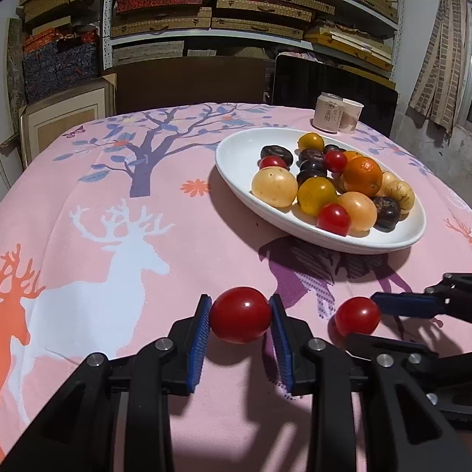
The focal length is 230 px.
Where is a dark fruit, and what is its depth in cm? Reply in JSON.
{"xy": [272, 150], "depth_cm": 25.6}
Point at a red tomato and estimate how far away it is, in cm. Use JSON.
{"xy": [241, 313], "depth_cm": 10.3}
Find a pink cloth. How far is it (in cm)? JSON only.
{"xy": [113, 284], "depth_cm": 14.7}
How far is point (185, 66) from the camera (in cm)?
91.7
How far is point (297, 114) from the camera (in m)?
0.516
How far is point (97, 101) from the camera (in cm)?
84.5
